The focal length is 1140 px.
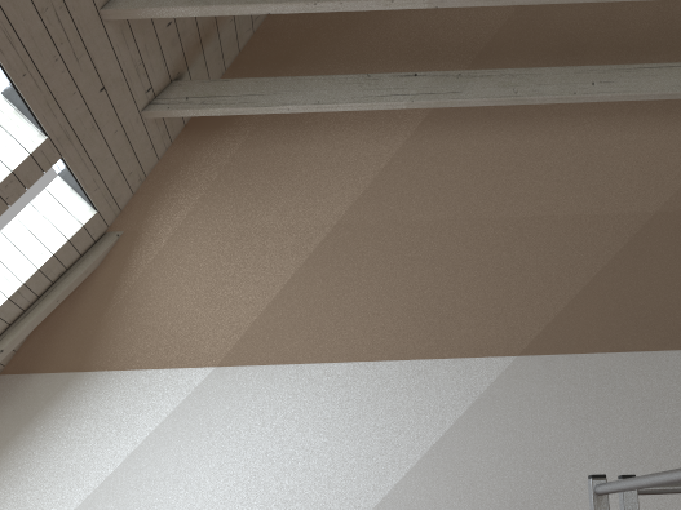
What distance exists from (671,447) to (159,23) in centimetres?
215

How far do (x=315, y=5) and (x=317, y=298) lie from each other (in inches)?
52.3

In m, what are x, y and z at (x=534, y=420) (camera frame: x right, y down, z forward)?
(0.64, 0.55, 3.75)

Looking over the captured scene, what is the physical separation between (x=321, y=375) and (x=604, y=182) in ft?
3.60

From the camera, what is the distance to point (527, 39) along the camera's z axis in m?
3.40

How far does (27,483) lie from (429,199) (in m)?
1.60

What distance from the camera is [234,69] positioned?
3393 millimetres

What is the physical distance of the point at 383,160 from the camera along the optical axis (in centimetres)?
352

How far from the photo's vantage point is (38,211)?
339cm

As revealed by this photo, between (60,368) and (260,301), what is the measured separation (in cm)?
71

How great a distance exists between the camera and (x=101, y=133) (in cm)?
302

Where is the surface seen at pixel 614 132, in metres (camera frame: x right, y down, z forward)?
(0.83, -0.37, 3.52)

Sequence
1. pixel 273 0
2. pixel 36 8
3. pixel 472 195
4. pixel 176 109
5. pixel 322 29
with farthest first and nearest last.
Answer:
pixel 472 195
pixel 322 29
pixel 176 109
pixel 273 0
pixel 36 8

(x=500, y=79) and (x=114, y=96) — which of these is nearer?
(x=114, y=96)

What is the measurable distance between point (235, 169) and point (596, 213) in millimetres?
1138

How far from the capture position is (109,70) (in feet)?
9.10

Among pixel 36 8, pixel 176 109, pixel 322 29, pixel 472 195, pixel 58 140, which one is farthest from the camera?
pixel 472 195

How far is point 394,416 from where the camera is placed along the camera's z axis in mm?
3739

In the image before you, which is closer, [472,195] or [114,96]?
[114,96]

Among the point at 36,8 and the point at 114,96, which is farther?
the point at 114,96

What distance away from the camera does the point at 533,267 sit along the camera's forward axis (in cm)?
368

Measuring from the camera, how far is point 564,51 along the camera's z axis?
3.42 metres

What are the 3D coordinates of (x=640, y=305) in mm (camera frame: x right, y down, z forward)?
(980, 167, 3745)
